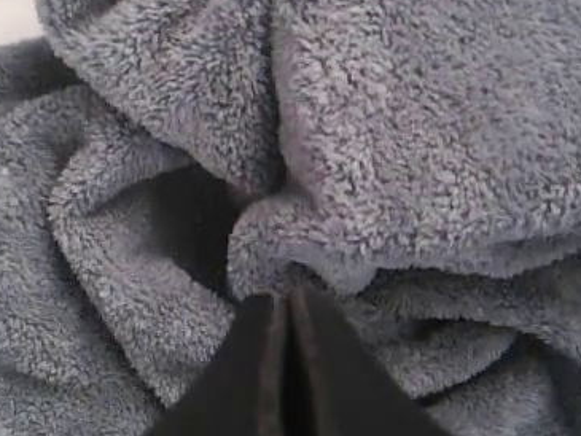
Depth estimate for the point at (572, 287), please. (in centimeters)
27.1 cm.
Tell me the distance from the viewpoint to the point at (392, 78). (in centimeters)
19.4 cm.
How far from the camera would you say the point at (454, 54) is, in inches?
7.7 in.
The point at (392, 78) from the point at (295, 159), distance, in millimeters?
33 mm.
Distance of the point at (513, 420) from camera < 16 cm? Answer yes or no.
No.
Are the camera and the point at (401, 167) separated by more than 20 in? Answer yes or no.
No.
